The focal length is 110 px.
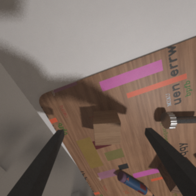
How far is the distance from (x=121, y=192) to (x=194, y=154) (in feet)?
0.538

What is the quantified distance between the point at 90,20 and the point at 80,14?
0.041 feet

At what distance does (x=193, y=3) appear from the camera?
0.384 feet

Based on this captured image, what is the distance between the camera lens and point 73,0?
0.115 metres

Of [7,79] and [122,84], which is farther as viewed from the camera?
[7,79]

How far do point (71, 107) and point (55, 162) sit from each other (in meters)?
1.352

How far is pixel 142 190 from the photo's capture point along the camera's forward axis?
0.662ft

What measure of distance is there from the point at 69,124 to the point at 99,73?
0.092 m

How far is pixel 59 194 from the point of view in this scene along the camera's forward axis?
4.644 ft

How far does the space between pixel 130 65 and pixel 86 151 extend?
6.15 inches

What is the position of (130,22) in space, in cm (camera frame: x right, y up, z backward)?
(3.8, 8.7, -12.3)

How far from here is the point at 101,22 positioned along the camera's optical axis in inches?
4.81

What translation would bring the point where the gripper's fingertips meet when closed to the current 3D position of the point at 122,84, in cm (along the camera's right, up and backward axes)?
(2.6, 5.9, -1.7)

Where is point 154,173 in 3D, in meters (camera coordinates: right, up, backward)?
(0.110, -0.147, -0.208)

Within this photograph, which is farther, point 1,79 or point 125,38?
point 1,79

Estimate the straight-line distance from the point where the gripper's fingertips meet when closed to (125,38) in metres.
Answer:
0.115

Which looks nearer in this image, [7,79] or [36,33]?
[36,33]

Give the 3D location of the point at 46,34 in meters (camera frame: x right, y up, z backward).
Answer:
(-0.061, 0.076, -0.126)

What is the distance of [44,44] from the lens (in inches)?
5.09

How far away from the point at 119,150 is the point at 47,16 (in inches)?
8.53

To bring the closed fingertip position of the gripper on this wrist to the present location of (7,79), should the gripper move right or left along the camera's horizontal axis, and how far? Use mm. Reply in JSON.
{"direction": "left", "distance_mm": 754}

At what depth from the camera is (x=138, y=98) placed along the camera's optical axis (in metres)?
0.152

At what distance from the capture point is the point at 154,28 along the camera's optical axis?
0.125m

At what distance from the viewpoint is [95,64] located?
5.45 inches
